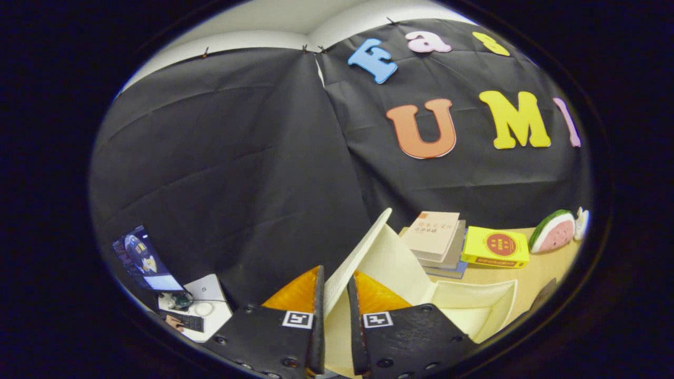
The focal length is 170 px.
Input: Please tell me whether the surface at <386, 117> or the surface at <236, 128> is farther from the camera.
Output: the surface at <386, 117>
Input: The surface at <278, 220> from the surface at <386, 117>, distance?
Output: 31.2 inches
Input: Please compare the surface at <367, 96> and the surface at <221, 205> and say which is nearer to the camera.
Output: the surface at <221, 205>
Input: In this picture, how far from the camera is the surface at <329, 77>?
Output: 32.1 inches
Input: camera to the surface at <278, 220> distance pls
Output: 28.2 inches
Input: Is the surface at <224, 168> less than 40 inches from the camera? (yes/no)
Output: yes
